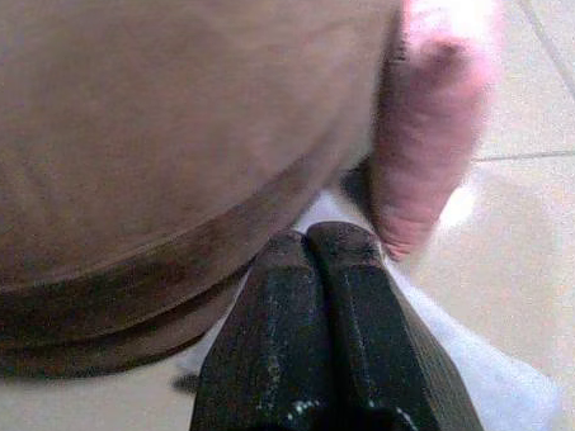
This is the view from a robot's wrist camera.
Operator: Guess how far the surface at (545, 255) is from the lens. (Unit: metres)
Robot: The surface at (545, 255) sits about 0.806 metres away.
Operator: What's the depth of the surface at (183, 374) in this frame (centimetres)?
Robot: I'd say 69.5 centimetres.
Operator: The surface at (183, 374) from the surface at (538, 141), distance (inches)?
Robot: 27.9 inches or so.
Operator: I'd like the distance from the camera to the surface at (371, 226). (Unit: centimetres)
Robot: Around 84.2 centimetres.
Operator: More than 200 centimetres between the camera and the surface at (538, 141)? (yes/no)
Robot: no
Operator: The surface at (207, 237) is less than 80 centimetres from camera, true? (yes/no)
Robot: yes
